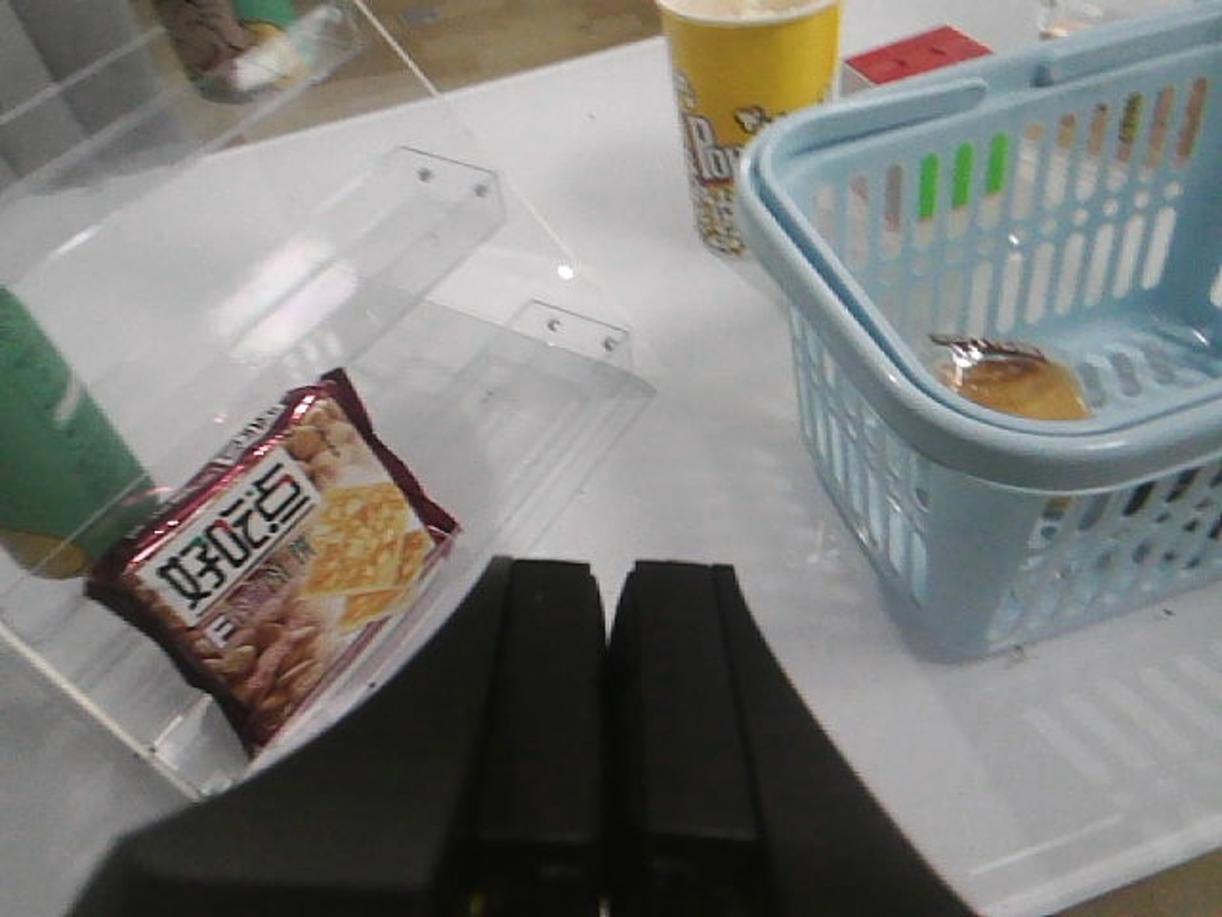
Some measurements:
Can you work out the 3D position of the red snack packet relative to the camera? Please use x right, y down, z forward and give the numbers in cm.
(-14.3, 5.7, 43.5)

